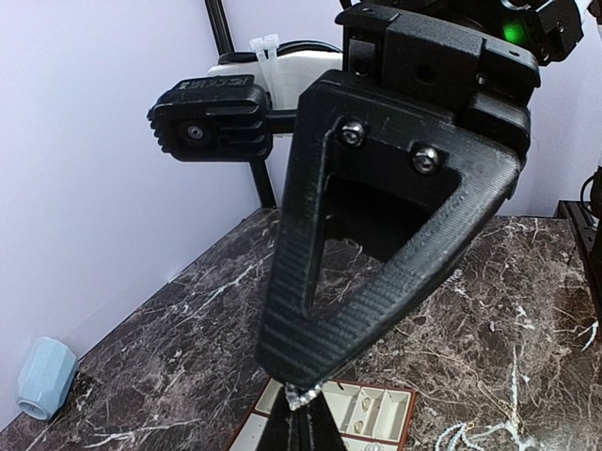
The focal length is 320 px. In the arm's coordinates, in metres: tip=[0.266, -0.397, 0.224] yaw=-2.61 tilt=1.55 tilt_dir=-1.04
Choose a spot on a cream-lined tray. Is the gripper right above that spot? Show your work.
Cream-lined tray: pixel (371, 413)
Going straight down, the gripper lands at: (300, 397)
Offset right in the image ≈ 0.024 m
Offset up in the image ≈ 0.103 m, ignoring height (the point only appears below the landing spot because of the viewpoint)
Image right, in the arm's axes = (cos(yaw), sin(yaw)) = (cos(-2.61), sin(-2.61)) = (-0.862, -0.507)
Image up, in the arm's axes = (-sin(yaw), cos(yaw)) = (0.507, -0.862)
Move = offset right × image right + offset up × image up = 0.024 × (-0.862, -0.507) + 0.103 × (0.507, -0.862) = (0.032, -0.101) m
Target = tip + move = (0.266, -0.397) + (0.032, -0.101) = (0.298, -0.498) m
Length of the move = √(0.032² + (-0.101)²) = 0.106 m
Lined up (within 0.02 m)? 0.106 ≥ 0.02, so no
